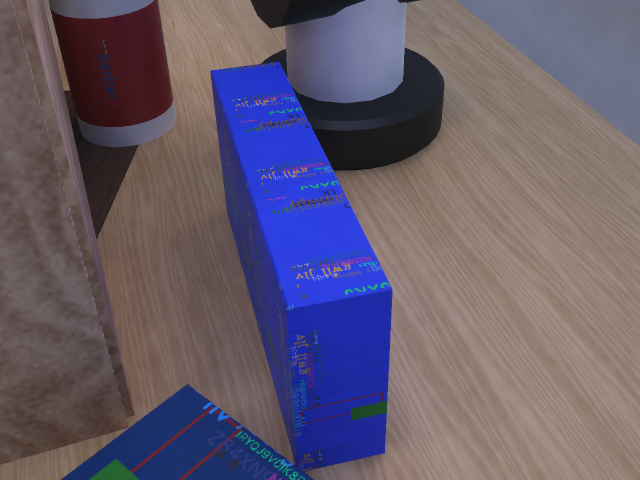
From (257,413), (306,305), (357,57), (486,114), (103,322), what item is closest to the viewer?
(306,305)

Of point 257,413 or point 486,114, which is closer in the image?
point 257,413

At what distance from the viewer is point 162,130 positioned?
51.7 centimetres

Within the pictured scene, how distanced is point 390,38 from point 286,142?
0.164 meters

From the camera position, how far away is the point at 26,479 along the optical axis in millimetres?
304

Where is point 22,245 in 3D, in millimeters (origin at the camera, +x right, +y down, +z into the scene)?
(-100, 2, 255)

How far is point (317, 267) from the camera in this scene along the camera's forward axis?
0.264m

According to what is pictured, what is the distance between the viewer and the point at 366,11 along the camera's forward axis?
1.452 ft

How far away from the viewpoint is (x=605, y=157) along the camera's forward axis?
484mm

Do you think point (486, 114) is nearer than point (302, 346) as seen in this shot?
No

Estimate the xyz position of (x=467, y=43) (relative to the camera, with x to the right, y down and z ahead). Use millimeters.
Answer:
(122, -162, 629)

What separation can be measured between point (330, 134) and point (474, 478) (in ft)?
0.758

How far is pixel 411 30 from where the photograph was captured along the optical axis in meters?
0.653

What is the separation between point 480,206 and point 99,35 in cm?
25.0

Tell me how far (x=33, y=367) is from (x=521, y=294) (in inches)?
9.12

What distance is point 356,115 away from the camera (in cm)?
46.3

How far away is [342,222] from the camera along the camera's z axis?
0.932 ft

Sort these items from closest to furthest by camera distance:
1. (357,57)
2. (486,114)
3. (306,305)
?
(306,305) < (357,57) < (486,114)

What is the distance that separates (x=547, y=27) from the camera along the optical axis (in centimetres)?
69.1

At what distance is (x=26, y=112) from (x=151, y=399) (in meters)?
0.152

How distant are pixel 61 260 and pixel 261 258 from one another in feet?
0.247

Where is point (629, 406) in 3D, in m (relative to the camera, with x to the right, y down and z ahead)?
(0.132, 0.071, 0.326)
